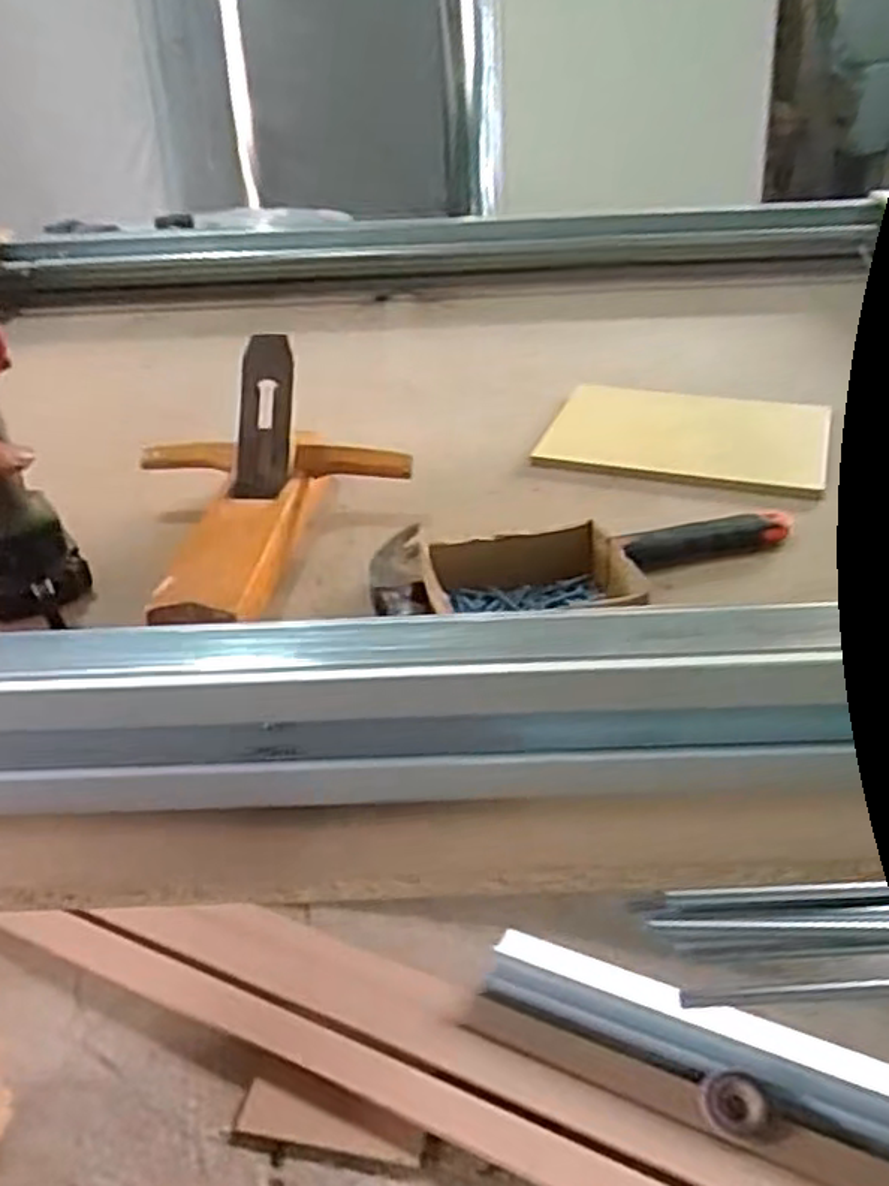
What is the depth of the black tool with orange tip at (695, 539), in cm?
71.4
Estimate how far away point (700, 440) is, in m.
0.877
